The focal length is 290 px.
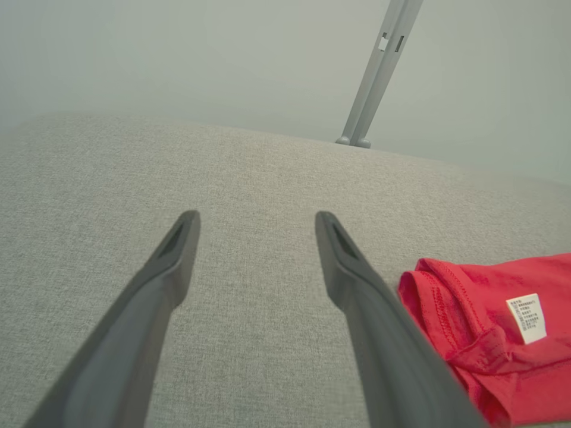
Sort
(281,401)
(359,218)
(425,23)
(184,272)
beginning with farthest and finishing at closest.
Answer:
(425,23)
(359,218)
(281,401)
(184,272)

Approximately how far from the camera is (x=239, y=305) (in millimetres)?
211

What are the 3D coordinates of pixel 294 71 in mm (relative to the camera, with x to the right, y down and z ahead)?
(22, -327, 656)

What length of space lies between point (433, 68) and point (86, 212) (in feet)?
2.551

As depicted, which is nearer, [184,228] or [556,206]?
[184,228]

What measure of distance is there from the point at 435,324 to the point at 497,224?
0.211 metres

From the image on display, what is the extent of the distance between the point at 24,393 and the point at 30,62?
0.700m

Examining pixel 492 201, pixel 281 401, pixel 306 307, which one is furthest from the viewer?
pixel 492 201

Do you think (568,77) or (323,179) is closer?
(323,179)

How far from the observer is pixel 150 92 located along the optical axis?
0.626m

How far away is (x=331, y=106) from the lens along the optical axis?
28.84 inches

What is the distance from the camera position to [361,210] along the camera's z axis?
0.325m

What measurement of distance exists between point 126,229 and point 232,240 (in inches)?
3.57

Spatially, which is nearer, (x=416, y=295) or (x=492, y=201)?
(x=416, y=295)

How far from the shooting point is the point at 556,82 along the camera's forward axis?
2.515 feet

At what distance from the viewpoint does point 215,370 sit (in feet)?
0.582

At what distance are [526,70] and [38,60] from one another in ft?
3.690

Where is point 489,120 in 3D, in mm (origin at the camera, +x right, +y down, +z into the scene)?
(545, -252, 822)

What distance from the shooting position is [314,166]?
0.378m

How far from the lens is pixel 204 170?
1.039 ft

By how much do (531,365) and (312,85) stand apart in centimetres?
63.4

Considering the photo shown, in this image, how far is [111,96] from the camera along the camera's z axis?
2.004ft

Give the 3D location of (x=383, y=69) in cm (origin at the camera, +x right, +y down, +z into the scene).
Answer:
(22.6, -33.3, 68.3)
